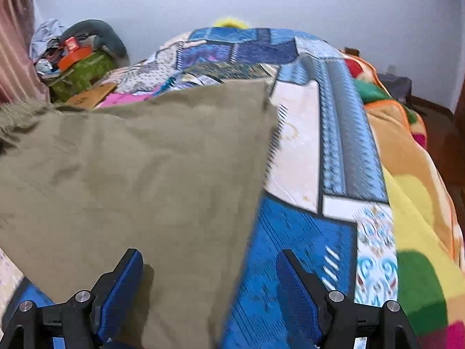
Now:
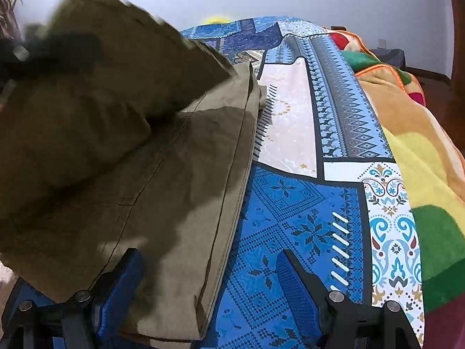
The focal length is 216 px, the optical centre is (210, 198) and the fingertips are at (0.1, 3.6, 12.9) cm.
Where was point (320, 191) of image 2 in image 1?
[318, 226]
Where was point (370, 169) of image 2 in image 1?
[365, 209]
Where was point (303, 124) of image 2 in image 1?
[309, 154]
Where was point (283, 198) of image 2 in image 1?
[285, 230]
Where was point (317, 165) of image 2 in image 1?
[317, 199]
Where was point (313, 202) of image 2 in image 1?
[310, 236]
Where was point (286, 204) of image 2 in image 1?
[287, 235]
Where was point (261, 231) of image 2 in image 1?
[263, 259]
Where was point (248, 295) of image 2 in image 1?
[248, 318]
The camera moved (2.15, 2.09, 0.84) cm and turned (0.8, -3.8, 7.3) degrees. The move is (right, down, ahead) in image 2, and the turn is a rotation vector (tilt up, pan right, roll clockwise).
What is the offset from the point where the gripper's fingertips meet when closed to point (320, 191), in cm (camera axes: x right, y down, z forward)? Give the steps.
Same point in image 1: (318, 226)
Lens distortion: too large to triangulate
Depth by eye ≈ 16.8 cm
Right of the camera ≈ 9.5 cm
Down from the camera ≈ -0.6 cm
From the fingertips = (right, down, depth) − fingertips = (9.5, -0.6, 16.8) − (0.1, 3.6, 12.9) = (9.4, -4.2, 3.9) cm
Would the fingertips close on that exact spot? no
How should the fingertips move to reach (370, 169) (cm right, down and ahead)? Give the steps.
Same point in image 1: (365, 209)
Lens distortion: too large to triangulate
Depth by eye ≈ 16.6 cm
Right of the camera ≈ 15.6 cm
Down from the camera ≈ -2.9 cm
From the fingertips = (right, down, depth) − fingertips = (15.6, -2.9, 16.6) − (0.1, 3.6, 12.9) = (15.5, -6.5, 3.7) cm
Would the fingertips close on that exact spot? no
